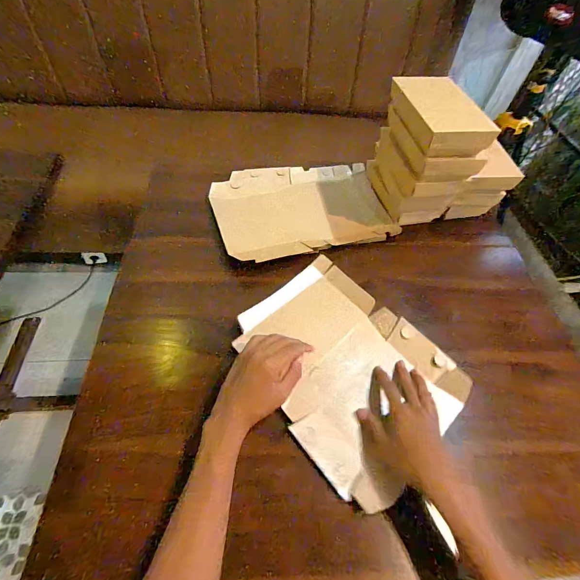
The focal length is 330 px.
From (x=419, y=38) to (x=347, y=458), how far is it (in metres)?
1.518

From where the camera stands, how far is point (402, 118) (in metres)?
0.561

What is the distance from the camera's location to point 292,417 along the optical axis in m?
0.478

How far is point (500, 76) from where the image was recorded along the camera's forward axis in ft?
4.706

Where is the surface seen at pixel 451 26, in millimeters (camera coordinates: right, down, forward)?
(624, -1016, 1171)

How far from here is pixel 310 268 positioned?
607 mm

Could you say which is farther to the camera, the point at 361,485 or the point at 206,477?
the point at 361,485

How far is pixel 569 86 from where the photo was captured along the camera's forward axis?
1.197 m

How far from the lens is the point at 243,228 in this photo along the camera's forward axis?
0.639m

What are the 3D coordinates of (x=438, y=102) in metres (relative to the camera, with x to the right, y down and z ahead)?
(0.248, -0.314, 0.521)

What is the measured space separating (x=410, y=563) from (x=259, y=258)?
0.447 m

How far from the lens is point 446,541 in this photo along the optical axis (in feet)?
1.320

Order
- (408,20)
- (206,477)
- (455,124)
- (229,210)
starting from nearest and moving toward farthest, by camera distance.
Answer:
(206,477) → (455,124) → (229,210) → (408,20)

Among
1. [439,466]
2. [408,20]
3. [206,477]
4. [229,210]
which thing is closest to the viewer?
[206,477]

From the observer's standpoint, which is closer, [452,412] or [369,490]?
[369,490]

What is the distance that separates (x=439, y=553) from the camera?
15.83 inches

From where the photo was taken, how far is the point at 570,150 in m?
1.338

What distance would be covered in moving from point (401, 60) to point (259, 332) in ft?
4.504

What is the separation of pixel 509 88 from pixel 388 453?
1.762 m

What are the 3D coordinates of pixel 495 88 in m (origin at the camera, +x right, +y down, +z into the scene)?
(0.984, -0.963, 1.483)

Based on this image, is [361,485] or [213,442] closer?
[213,442]

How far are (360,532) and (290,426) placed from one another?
14.1cm

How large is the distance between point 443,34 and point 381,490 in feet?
5.060
